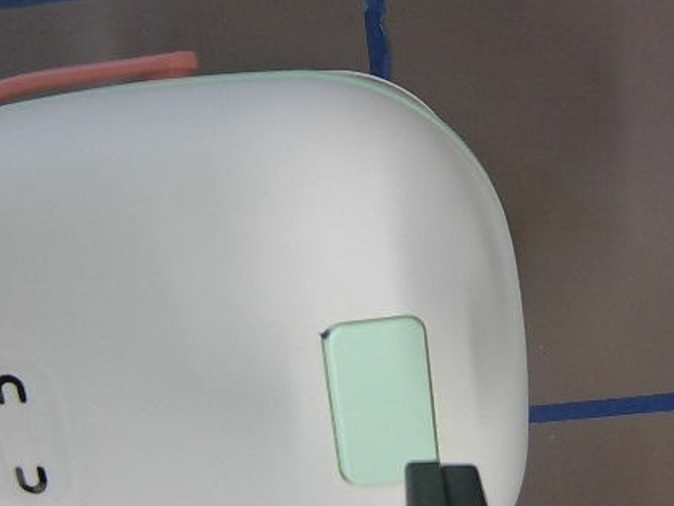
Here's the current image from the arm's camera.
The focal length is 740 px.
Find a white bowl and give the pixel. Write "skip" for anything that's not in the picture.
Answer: skip
Give a pixel on a button, and its distance along the optical axis in mm. Write "skip" for anything that's not in the picture.
Answer: column 375, row 399, 185 mm
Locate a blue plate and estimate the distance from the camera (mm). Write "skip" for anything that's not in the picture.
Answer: skip
